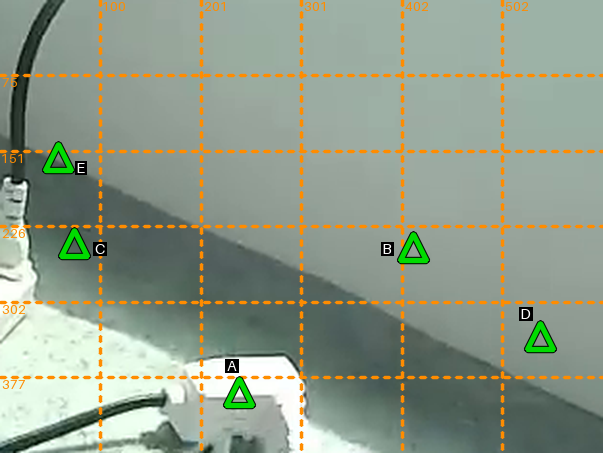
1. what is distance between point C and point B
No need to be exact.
0.17 meters
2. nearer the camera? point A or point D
Point A
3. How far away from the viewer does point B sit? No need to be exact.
0.45 meters
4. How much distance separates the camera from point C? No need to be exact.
0.43 meters
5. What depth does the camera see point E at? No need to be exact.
0.50 meters
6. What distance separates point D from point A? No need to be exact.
0.19 meters
